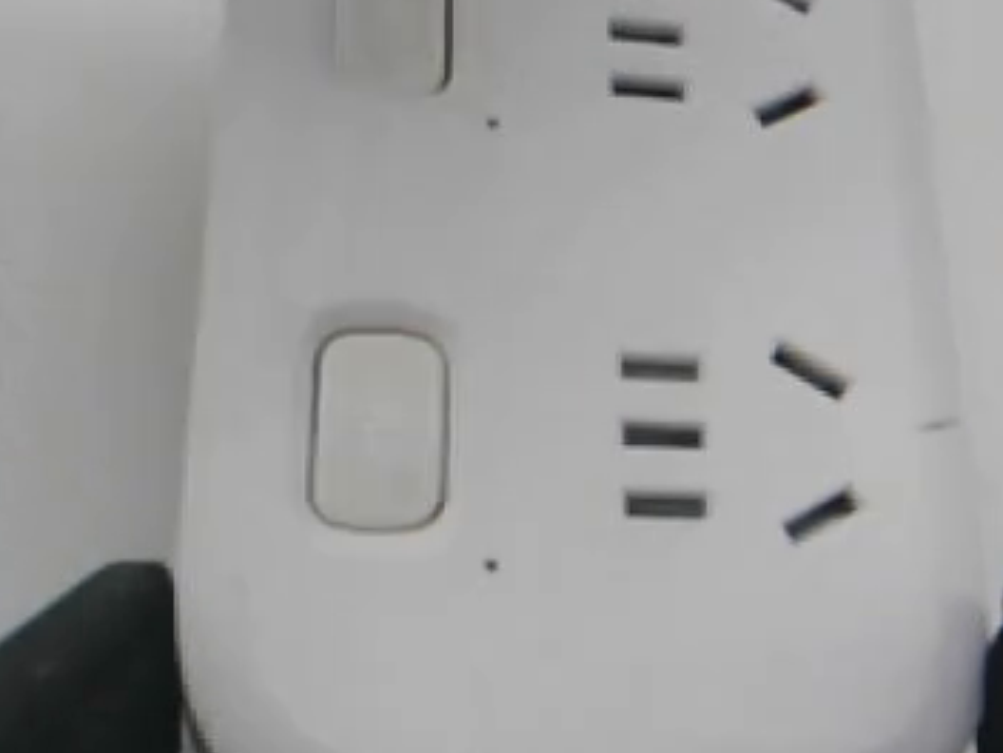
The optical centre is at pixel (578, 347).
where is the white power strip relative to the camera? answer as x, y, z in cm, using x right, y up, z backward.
0.0, -1.5, -10.7
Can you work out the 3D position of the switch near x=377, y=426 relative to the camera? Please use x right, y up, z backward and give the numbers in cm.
-1.6, -0.6, -10.8
